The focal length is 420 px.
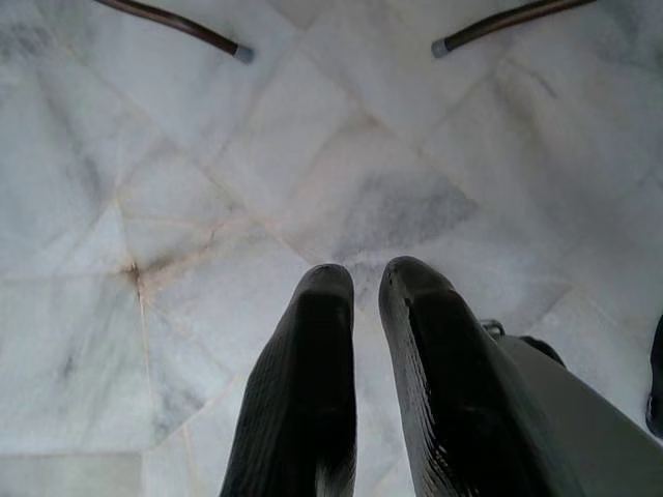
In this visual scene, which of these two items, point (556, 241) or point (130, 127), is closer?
point (556, 241)

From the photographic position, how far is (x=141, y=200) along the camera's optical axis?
75.6cm

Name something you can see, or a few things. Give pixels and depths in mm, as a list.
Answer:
- pale marble floor (312, 167): 700 mm

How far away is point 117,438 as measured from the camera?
0.742m

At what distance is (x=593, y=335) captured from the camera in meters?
0.616

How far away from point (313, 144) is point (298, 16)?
23.3 centimetres

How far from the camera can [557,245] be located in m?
0.630

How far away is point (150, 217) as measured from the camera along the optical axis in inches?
29.46

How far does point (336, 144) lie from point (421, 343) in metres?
0.658

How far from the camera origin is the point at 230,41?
0.699 metres

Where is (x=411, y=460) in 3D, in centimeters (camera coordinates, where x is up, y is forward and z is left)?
(-3.9, 7.5, -1.5)

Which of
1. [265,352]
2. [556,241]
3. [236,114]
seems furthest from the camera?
[236,114]

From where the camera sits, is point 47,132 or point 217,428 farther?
point 47,132

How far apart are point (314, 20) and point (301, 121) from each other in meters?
0.181

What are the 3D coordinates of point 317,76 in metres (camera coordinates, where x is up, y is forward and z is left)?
(0.294, 0.708, 0.024)

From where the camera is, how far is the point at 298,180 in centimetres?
70.2

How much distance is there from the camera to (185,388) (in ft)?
2.362

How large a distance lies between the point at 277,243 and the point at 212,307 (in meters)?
0.157
